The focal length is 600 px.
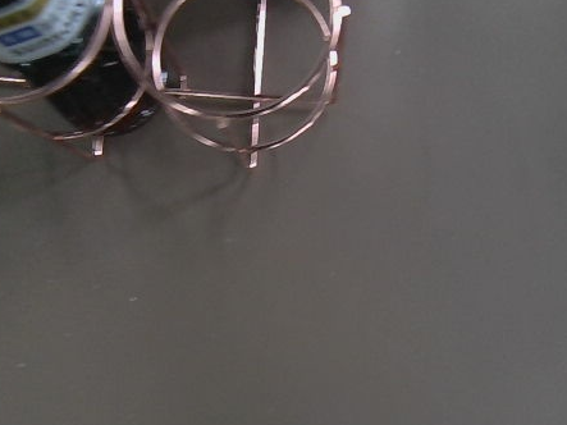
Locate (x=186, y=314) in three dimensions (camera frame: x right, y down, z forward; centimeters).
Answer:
(-5.5, 5.7, 33.6)

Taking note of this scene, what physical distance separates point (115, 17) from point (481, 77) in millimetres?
203

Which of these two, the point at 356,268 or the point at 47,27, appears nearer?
the point at 47,27

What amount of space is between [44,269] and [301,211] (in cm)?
14.8

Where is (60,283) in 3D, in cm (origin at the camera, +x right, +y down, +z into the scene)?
(-12.5, 4.0, 33.9)

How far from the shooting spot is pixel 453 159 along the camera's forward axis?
341mm

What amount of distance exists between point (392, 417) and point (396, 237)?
0.334 ft

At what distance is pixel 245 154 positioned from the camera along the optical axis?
34.4 centimetres

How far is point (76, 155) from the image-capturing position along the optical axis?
0.35m

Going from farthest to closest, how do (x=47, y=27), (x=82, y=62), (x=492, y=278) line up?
(x=492, y=278), (x=82, y=62), (x=47, y=27)

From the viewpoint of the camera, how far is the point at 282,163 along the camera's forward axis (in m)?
0.34

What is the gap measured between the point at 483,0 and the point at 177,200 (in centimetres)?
21.2

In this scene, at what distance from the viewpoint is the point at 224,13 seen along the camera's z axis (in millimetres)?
353

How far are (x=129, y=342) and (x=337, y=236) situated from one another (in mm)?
131

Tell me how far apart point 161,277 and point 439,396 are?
0.559 feet

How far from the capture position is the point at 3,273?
0.34m

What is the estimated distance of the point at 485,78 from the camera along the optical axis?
1.131 ft

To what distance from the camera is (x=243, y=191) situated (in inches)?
13.46

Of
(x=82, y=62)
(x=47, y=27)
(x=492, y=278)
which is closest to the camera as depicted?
(x=47, y=27)

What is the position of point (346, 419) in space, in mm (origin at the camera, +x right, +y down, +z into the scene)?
(35, 116, 328)

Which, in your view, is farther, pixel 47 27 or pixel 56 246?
pixel 56 246

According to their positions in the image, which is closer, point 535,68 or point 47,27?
point 47,27

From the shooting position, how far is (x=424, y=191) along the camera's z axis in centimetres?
34.0
